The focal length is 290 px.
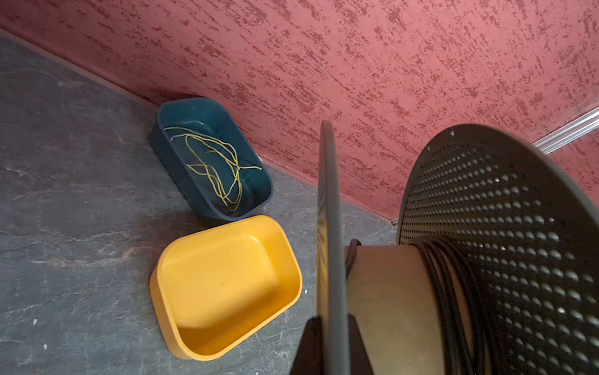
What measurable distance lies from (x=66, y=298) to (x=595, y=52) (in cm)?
102.7

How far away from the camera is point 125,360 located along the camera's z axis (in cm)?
41.8

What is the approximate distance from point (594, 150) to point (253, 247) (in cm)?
90.9

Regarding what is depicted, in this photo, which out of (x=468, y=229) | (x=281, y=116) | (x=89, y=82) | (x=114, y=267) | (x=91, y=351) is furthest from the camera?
(x=281, y=116)

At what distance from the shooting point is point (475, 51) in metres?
0.54

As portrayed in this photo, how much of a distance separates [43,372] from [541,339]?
47.6 cm

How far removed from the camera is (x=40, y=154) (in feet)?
1.49

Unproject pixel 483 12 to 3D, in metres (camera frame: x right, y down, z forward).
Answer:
(0.335, -0.297, 0.478)

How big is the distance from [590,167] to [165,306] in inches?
39.62

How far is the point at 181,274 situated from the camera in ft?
1.65

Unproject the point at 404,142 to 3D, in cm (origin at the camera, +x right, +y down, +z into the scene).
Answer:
(28.5, -11.4, 75.3)

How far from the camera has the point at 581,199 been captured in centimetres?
7.0

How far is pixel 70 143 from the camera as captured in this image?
0.49 m

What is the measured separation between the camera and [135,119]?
22.62 inches

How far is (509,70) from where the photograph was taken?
58.0cm

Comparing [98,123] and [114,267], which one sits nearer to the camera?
[114,267]

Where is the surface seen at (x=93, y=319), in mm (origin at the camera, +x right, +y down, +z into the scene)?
(-258, 154, 415)

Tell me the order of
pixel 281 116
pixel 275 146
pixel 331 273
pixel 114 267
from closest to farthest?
pixel 331 273 → pixel 114 267 → pixel 281 116 → pixel 275 146

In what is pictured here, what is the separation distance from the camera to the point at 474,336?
103 mm

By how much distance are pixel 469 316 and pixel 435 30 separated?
1.793 ft

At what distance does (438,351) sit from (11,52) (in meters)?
0.67

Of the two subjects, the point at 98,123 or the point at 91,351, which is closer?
the point at 91,351

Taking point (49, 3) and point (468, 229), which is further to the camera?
point (49, 3)
